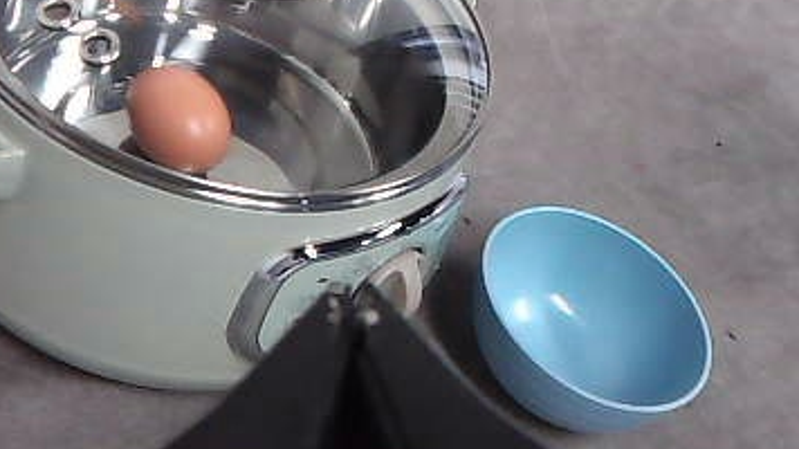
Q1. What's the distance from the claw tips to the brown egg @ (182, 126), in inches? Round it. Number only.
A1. 13

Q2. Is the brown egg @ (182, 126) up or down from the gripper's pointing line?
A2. down

